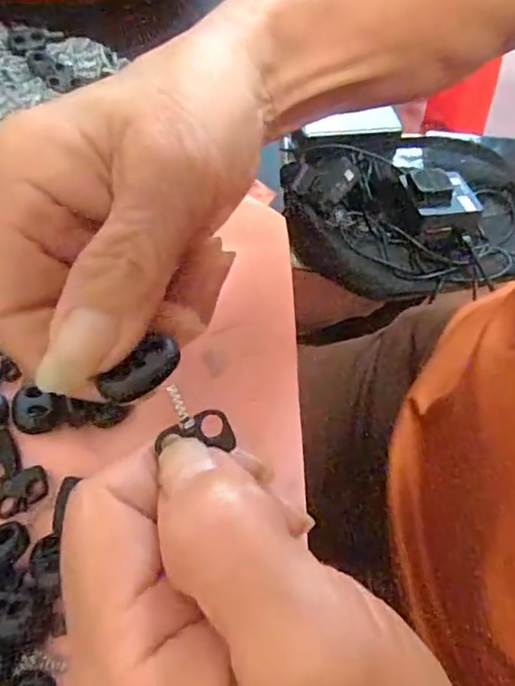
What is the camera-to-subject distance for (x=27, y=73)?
0.314 metres

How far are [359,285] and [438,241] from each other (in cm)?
9.8

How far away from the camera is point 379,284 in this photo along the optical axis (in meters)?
0.617

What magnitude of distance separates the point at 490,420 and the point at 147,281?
0.766ft

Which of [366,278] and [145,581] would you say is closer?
[145,581]

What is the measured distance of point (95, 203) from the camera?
0.152 metres

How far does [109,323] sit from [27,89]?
22.9cm

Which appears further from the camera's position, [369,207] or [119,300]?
[369,207]

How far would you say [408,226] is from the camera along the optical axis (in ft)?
2.038

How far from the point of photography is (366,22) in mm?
220

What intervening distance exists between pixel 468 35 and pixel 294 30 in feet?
0.365

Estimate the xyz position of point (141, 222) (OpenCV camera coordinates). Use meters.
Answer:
(-0.028, -0.030, 0.142)

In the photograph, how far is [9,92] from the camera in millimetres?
305

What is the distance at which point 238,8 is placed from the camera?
18.4 centimetres

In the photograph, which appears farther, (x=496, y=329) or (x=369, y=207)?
(x=369, y=207)

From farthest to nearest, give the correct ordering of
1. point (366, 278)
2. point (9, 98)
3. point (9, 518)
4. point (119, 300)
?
point (366, 278) → point (9, 98) → point (9, 518) → point (119, 300)

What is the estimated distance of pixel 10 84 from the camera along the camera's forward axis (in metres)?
0.309

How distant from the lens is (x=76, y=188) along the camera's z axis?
0.486 feet

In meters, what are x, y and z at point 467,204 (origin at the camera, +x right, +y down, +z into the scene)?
(0.228, -0.153, 0.618)

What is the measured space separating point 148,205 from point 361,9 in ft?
0.456

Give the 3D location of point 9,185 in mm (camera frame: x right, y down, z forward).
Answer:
(-61, -40, 144)

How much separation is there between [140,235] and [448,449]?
0.778 feet

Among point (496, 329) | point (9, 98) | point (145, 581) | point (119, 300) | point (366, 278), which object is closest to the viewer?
point (145, 581)
